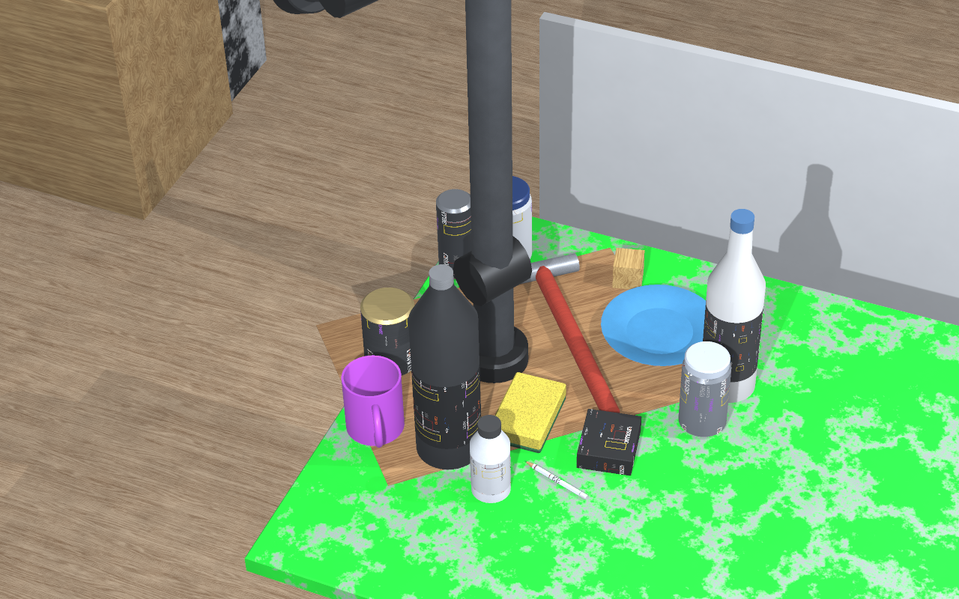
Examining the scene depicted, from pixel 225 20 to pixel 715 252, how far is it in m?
1.348

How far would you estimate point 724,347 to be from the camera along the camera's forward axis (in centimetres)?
259.7

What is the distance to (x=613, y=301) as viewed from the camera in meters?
2.794

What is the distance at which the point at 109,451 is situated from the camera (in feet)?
11.419

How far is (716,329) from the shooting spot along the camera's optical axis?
2.585 m

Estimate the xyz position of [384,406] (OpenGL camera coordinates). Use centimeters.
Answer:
(-12.4, -14.0, -257.4)

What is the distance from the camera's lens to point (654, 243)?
10.815 ft

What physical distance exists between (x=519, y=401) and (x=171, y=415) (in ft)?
3.593

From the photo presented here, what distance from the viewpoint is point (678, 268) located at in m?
2.868

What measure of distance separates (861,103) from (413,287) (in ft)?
3.685

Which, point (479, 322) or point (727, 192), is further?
point (727, 192)

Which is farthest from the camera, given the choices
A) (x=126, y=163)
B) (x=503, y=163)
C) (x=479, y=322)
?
(x=126, y=163)

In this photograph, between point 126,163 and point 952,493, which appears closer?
point 952,493

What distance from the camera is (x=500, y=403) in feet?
8.643

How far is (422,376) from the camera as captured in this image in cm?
248.2

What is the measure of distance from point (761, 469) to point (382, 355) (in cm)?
53.4

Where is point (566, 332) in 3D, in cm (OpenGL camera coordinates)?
(12.2, -4.6, -274.2)
